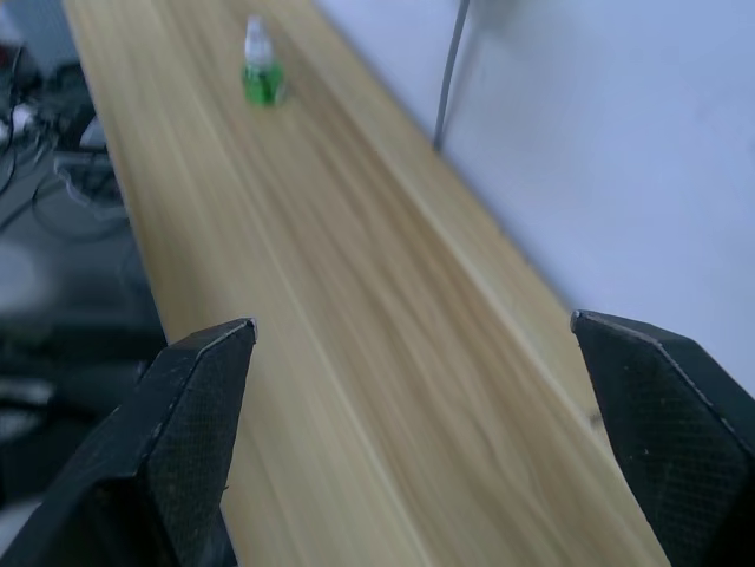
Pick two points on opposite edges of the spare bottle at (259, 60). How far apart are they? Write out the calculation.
Actual size ~ 3.4 cm
Edges: (244, 60), (276, 60)
Size in pixels = 276 - 244 = 32 px
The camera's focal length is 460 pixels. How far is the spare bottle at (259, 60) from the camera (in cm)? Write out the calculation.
Depth = focal length * actual size / size in pixels = 460 * 3.4 / 32 = 48.9 cm
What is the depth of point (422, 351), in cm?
37.9
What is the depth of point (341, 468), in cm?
32.3
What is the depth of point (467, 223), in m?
0.451
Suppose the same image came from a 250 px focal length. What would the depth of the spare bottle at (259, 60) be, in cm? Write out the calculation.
Depth = focal length * actual size / size in pixels = 250 * 3.4 / 32 = 26.6 cm
